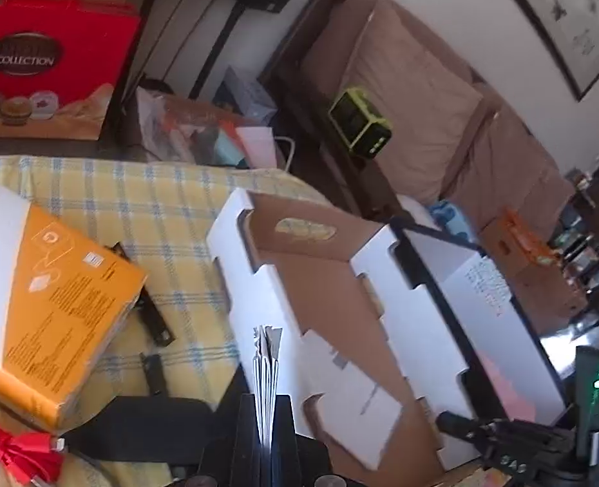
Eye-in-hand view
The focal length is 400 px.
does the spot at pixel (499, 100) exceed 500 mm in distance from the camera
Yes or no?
yes
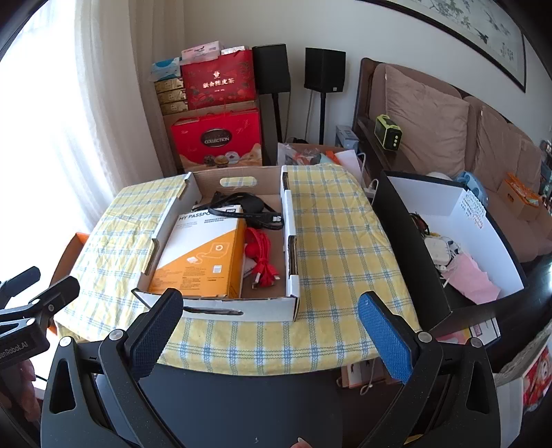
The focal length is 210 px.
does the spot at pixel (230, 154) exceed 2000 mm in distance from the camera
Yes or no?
no
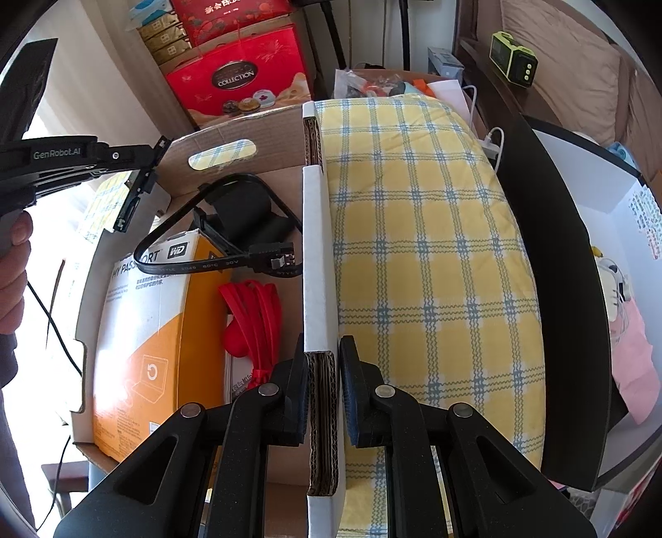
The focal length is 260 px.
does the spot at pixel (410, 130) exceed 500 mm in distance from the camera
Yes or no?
no
